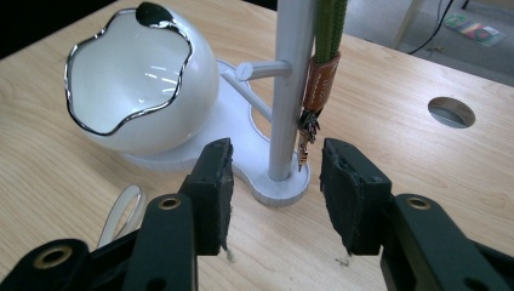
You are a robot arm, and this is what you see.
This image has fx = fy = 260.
Input: If the white bowl at (142, 73) were pushed sideways toward the image's middle, would it go right or left?
Output: right
Input: Suppose the image were accidentally flipped left-to-right. On which side of centre would the white bowl at (142, 73) then be, right or left?
Output: right
